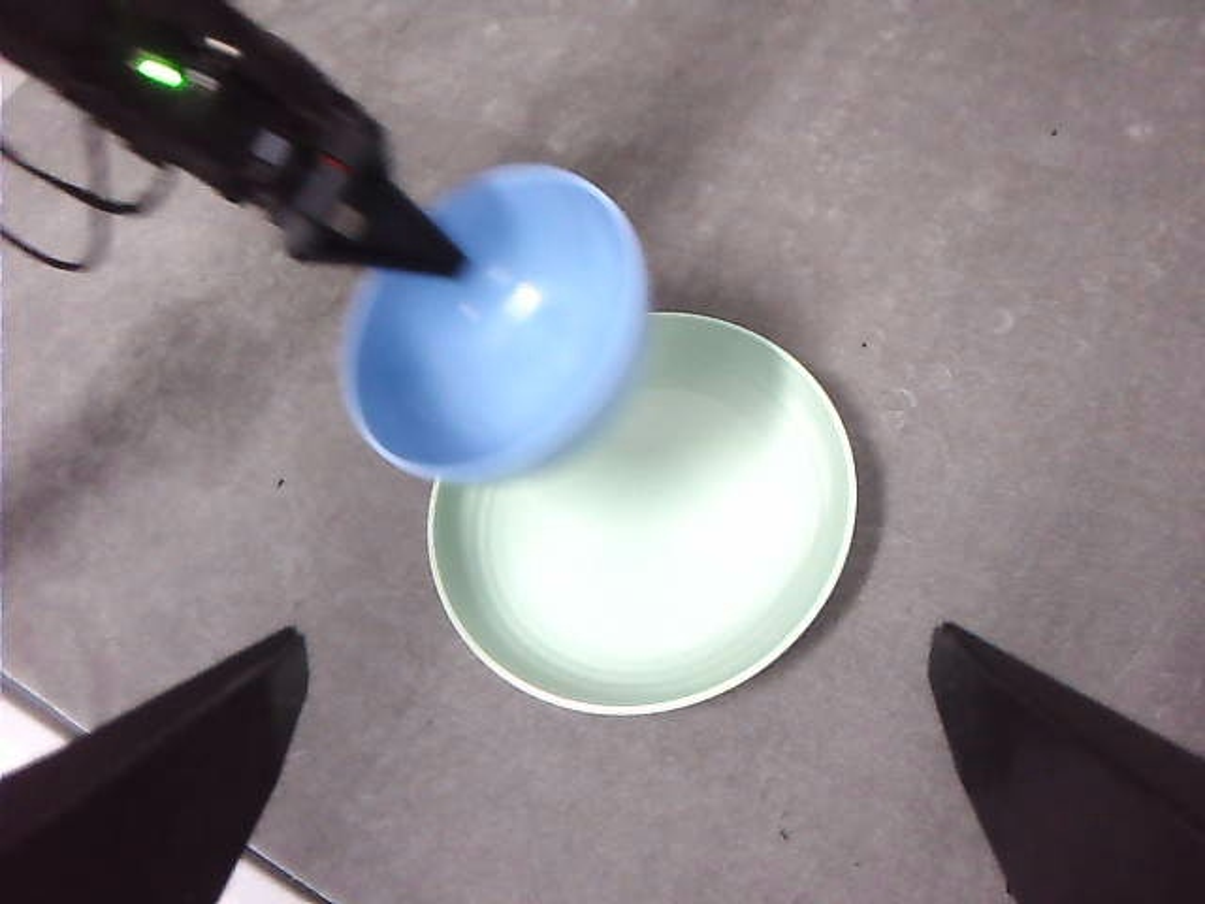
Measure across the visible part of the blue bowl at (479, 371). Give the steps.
Actual size ≈ 14.0 cm
Edge pixels: (378, 452), (619, 210)
Apparent size = sqrt((619 - 378)^2 + (452 - 210)^2) = 342 px
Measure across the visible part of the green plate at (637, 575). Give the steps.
Actual size ≈ 19.2 cm
Edge pixels: (488, 665), (827, 397)
Apparent size = sqrt((827 - 488)^2 + (665 - 397)^2) = 432 px
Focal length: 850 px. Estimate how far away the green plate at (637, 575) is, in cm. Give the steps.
Distance from the camera = focal length * actual size / apparent size = 850 * 19.2 / 432 = 37.8 cm
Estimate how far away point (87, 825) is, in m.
0.079
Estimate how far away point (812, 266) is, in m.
0.456
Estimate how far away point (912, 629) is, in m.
0.359
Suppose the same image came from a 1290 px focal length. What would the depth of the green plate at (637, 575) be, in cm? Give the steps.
Distance from the camera = focal length * actual size / apparent size = 1290 * 19.2 / 432 = 57.3 cm
